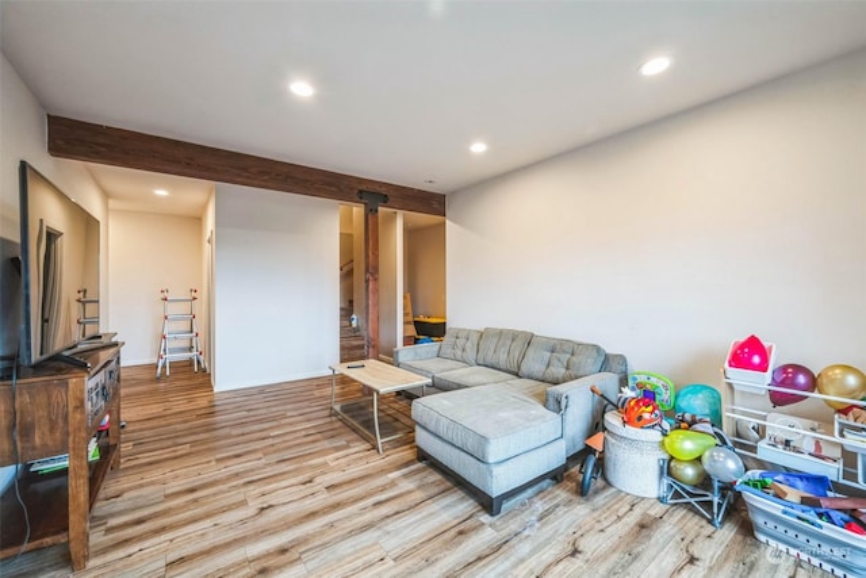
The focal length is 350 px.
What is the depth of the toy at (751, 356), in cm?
207.8
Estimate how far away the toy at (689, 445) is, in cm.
206.8
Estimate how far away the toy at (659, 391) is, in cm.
250.6
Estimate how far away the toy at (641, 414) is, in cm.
222.9
